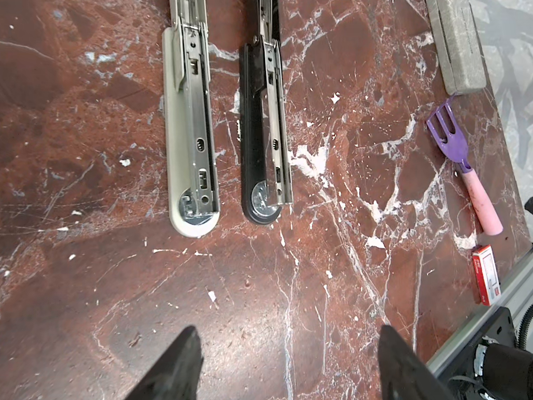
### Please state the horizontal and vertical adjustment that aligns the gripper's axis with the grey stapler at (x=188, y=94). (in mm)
Shift 71 mm left and 39 mm up.

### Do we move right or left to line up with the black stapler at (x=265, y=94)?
I'd say left.

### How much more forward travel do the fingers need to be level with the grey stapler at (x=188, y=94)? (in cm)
Roughly 16 cm ahead of the tips.

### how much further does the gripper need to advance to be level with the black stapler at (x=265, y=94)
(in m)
0.19 m along the approach axis.

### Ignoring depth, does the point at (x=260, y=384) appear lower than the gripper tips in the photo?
Yes.

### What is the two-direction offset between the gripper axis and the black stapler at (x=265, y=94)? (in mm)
It's 17 mm left and 31 mm up.

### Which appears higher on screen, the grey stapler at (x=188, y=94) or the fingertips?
The grey stapler at (x=188, y=94) is higher in the image.

